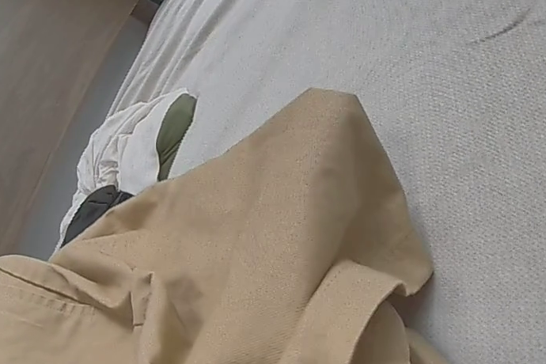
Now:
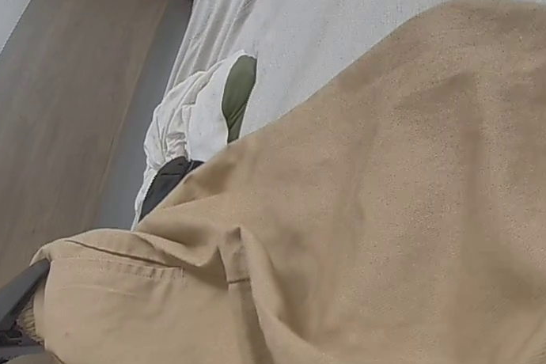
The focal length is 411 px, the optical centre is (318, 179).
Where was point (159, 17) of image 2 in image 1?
[112, 39]
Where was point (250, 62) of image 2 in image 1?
[190, 101]
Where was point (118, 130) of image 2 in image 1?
[55, 147]
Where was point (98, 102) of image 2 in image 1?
[39, 115]
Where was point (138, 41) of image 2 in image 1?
[89, 59]
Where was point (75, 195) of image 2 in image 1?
[3, 208]
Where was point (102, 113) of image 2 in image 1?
[42, 127]
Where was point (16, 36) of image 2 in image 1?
out of view
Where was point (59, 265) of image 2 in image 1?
out of view
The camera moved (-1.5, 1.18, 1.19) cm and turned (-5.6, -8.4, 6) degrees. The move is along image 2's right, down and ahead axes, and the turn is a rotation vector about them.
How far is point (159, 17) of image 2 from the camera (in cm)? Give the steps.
Same point in image 1: (112, 39)
Lens distortion: too large to triangulate
Depth by eye ≈ 118.9 cm
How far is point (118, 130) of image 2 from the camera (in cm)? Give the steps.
Same point in image 1: (55, 147)
Lens distortion: too large to triangulate
Depth by eye ≈ 102.3 cm
